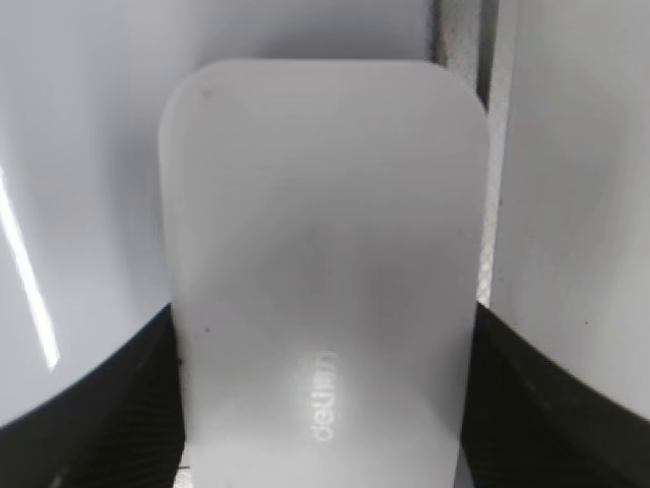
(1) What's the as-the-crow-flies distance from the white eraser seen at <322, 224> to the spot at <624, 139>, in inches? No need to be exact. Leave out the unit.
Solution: 4
